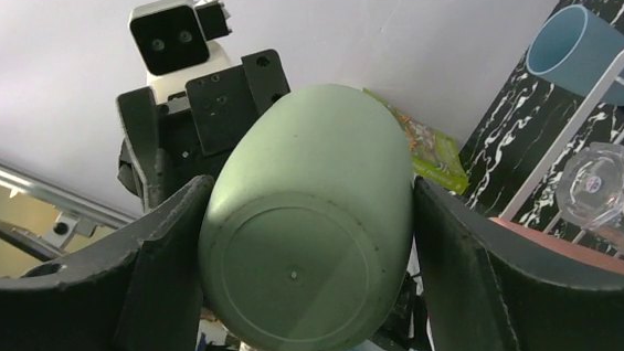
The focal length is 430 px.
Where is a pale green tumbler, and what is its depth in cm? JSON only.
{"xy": [306, 235], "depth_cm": 10.4}
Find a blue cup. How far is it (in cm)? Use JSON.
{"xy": [583, 36], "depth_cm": 39.6}
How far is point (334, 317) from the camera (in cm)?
10.9
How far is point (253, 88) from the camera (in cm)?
24.7
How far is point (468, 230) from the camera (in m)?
0.093
